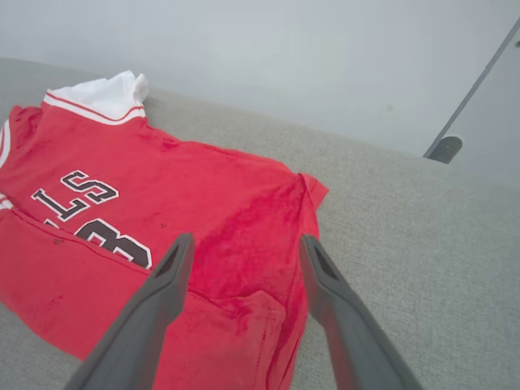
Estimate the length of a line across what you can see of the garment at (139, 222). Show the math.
True size ≈ 23.0 cm
Edges: (64, 350), (188, 141)
Size in the image = √((188 - 64)² + (350 - 141)²) = 243 px
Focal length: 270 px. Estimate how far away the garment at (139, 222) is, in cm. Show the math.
Depth = focal length · true size / size in the image = 270 · 23.0 / 243 = 25.6 cm
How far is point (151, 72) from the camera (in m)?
0.624
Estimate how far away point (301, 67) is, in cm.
49.6
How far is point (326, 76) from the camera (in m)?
0.493
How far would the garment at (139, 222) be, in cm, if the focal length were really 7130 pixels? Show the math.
Depth = focal length · true size / size in the image = 7130 · 23.0 / 243 = 674.9 cm
